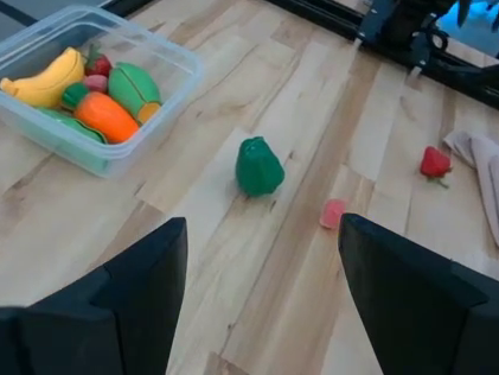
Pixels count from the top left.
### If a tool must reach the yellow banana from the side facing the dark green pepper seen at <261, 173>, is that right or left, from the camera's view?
Right.

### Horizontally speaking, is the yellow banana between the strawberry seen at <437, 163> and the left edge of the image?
Yes.

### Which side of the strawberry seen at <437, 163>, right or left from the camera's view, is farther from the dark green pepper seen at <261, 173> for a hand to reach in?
Right.

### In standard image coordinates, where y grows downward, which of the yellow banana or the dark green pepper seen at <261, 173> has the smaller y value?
The yellow banana.

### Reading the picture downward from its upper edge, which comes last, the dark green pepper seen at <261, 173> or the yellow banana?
The dark green pepper.

